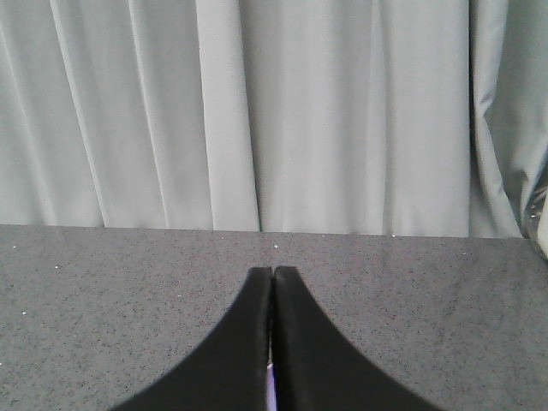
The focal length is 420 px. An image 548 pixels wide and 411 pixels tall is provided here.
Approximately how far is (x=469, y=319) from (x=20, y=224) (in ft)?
2.835

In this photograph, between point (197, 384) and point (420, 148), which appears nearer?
point (197, 384)

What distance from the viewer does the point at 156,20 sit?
67.6 cm

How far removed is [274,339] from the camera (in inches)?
3.99

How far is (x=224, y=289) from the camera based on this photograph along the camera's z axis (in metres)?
0.665

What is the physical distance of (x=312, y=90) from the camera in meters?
0.704

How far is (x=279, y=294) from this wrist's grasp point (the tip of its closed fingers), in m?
0.023

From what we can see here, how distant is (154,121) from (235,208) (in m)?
0.214

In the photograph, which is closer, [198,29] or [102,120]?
[198,29]

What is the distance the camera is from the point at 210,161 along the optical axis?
2.521 feet

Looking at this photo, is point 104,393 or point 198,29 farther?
point 198,29

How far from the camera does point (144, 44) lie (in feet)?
2.244

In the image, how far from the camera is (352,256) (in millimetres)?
724

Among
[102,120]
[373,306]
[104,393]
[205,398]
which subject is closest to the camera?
[205,398]

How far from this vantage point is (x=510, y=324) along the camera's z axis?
56.1cm

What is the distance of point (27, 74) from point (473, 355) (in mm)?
808

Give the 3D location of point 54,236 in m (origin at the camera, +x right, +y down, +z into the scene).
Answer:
(-0.429, 0.088, 0.847)

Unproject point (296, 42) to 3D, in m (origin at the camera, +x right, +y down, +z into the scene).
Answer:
(0.039, -0.240, 0.685)

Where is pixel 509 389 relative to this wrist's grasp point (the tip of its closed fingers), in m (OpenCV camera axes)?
(0.262, 0.187, 0.353)

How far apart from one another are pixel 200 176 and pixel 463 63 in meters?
0.476

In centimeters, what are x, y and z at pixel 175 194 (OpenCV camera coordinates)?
(-18.5, 0.5, 81.3)

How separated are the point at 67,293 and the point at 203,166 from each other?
1.005ft

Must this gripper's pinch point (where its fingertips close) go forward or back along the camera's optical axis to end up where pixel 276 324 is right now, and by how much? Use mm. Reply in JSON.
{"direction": "back", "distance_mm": 22}

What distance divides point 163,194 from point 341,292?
384mm

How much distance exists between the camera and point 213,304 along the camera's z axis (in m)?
0.635

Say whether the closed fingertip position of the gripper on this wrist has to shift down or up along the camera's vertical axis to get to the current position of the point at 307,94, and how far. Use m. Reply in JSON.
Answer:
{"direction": "up", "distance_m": 0.193}

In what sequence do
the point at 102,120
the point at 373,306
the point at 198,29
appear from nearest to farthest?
the point at 373,306, the point at 198,29, the point at 102,120
